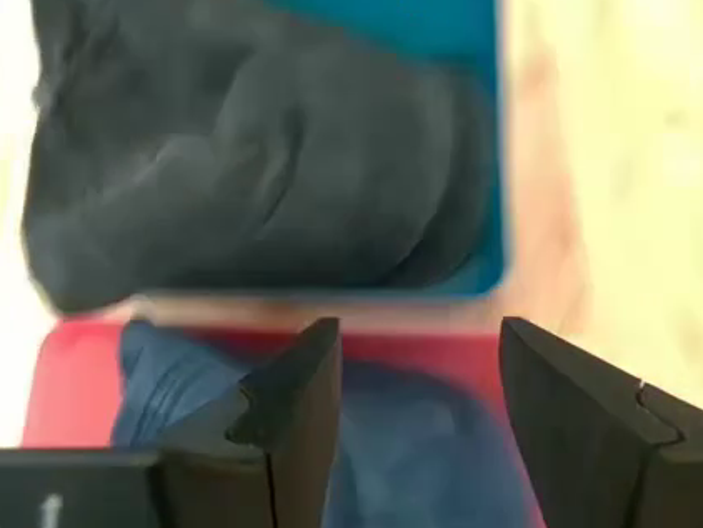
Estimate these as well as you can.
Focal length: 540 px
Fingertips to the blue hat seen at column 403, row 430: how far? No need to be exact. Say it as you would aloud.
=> Fifteen centimetres.
